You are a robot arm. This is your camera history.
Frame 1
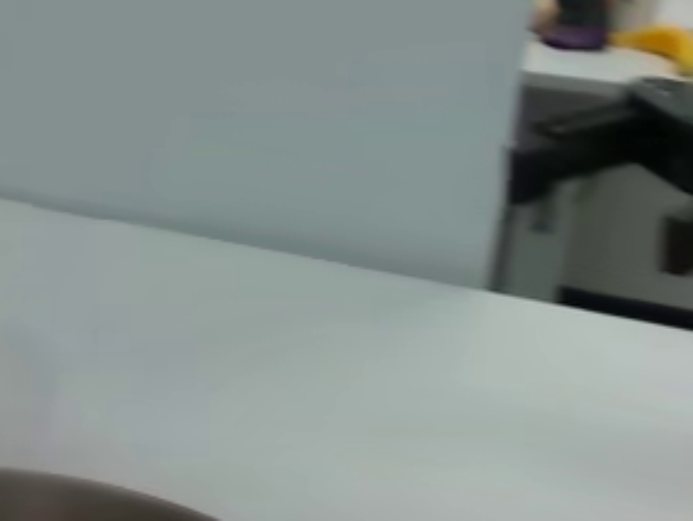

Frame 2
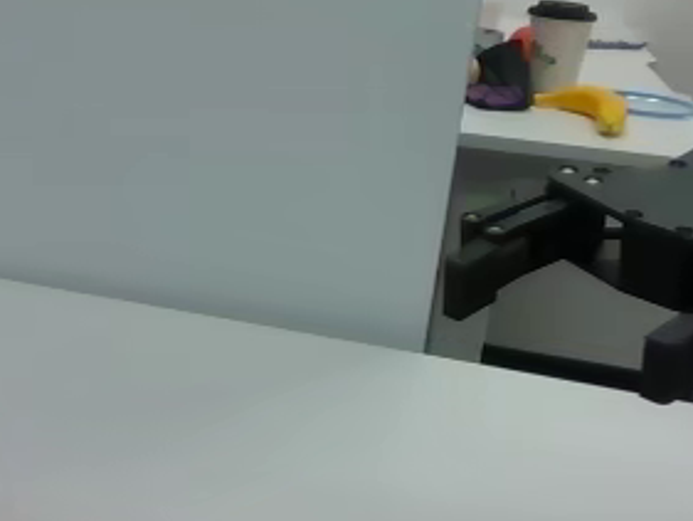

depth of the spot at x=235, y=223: 88 centimeters
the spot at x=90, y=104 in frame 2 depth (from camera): 87 centimeters
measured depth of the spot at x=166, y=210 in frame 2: 88 centimeters
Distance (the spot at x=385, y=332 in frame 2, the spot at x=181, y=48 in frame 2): 20 centimeters
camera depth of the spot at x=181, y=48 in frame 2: 85 centimeters
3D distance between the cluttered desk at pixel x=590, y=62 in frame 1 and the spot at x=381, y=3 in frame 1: 101 centimeters
